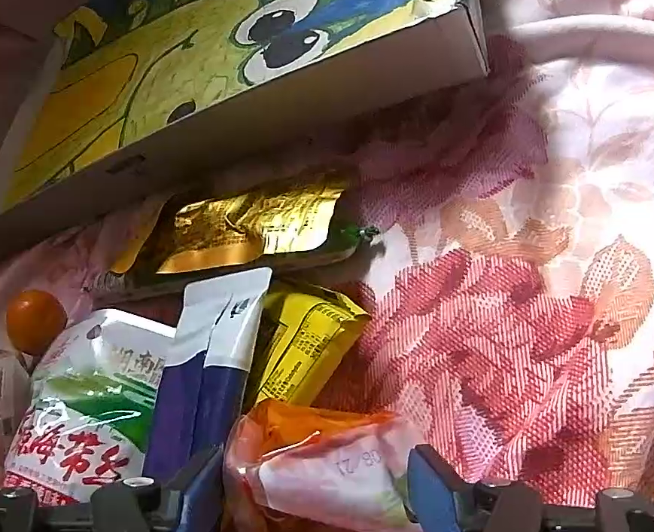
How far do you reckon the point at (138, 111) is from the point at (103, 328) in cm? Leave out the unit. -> 16.6
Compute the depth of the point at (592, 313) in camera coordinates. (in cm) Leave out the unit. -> 16.3
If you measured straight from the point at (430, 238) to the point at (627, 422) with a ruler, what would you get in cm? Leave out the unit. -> 10.1
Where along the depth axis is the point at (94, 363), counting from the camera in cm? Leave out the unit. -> 21.1
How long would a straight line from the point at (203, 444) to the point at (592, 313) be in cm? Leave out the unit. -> 13.4
